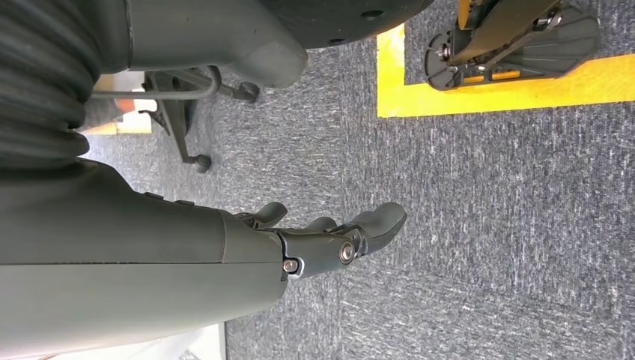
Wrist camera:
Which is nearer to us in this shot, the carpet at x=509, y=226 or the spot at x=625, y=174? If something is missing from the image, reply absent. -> The spot at x=625, y=174
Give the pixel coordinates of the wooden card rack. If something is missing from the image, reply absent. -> absent
